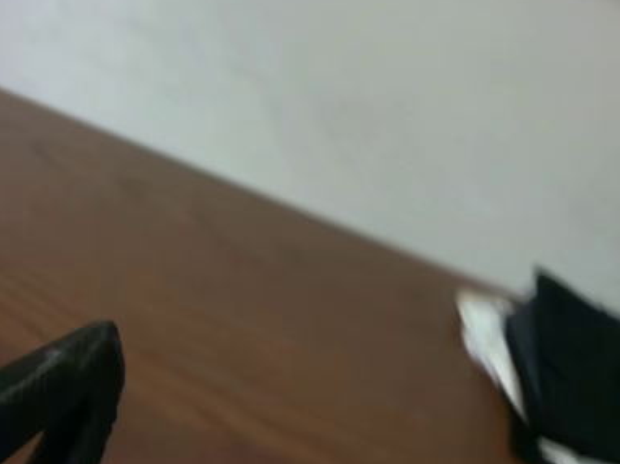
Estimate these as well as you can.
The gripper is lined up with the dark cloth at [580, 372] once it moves 6.1 inches right and 9.5 inches down.
